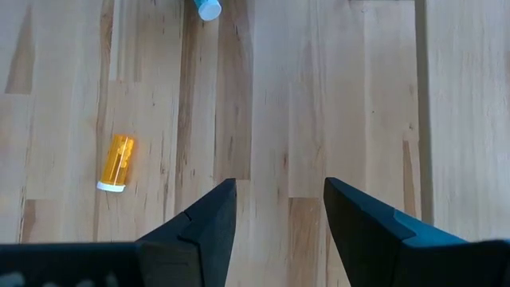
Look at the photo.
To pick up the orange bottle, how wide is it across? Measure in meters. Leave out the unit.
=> 0.023
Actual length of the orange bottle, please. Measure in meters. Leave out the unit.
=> 0.063
